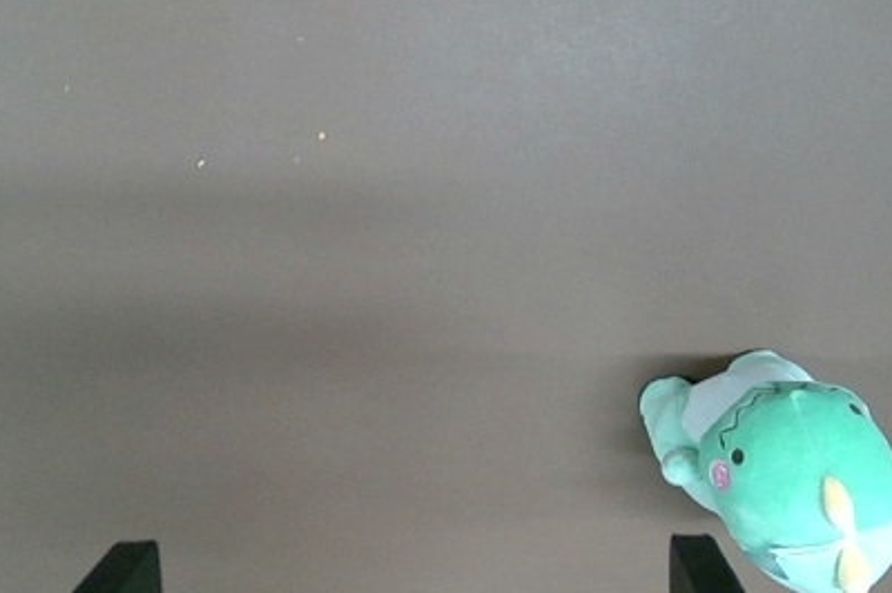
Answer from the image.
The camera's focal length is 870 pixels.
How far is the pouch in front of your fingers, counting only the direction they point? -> pouch not visible
